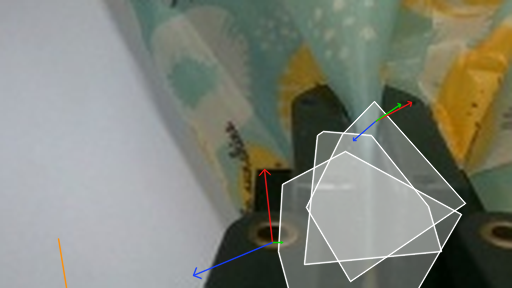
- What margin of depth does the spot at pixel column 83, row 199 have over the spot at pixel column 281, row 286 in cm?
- 13 cm.
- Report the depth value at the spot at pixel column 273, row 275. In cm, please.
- 7 cm.
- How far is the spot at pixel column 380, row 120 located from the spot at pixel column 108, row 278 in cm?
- 11 cm.
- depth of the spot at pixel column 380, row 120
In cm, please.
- 10 cm.
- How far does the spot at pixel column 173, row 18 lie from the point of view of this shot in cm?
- 19 cm.
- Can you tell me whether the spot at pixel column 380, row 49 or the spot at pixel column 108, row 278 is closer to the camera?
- The spot at pixel column 380, row 49.
